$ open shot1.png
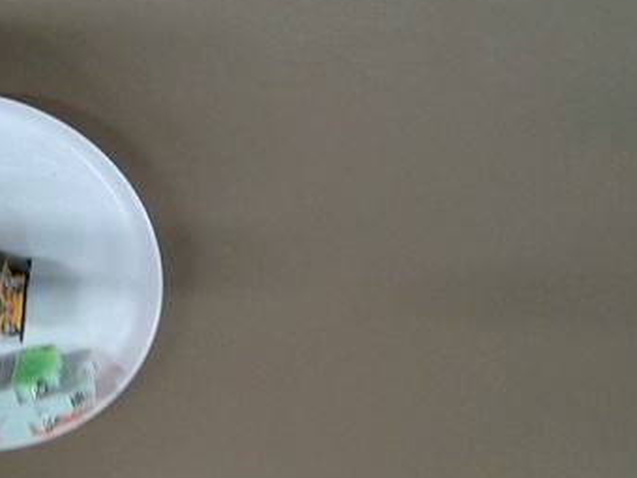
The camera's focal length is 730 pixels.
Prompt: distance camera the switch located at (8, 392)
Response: 32.0 cm

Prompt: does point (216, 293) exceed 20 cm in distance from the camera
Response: Yes

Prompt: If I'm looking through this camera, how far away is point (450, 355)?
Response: 41.1 cm

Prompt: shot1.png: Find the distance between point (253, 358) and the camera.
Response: 38.4 cm

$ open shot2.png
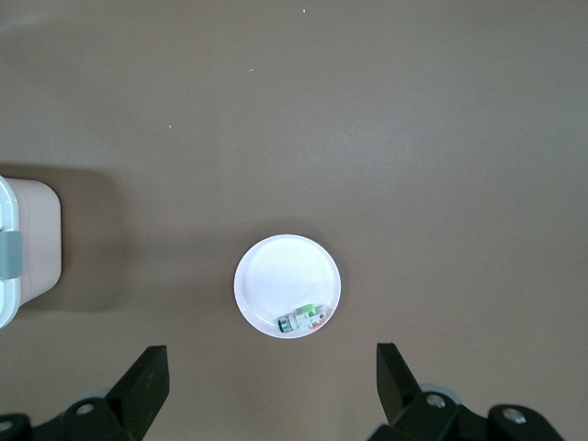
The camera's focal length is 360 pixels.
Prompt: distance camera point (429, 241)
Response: 61.5 cm

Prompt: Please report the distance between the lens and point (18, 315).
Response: 64.1 cm

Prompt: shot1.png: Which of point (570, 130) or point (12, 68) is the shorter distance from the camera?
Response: Point (12, 68)

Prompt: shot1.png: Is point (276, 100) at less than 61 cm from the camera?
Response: Yes

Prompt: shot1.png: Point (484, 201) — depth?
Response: 38.2 cm

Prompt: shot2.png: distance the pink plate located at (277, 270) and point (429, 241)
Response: 27.0 cm

